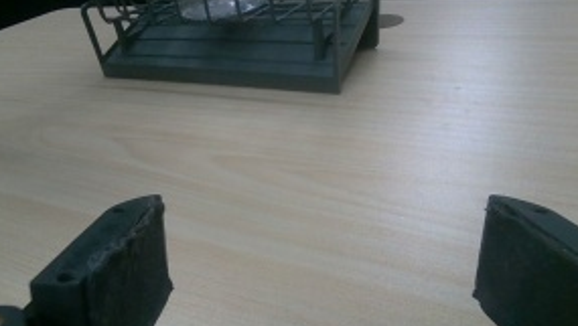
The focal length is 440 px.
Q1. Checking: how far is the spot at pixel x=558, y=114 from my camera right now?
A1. ~10 inches

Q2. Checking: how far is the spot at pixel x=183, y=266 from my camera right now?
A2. ~7 inches

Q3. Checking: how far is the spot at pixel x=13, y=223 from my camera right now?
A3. ~9 inches

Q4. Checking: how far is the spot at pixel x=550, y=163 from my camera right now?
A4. ~8 inches

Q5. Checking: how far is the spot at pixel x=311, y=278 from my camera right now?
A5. ~7 inches

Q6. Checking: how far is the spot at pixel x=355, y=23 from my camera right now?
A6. ~13 inches

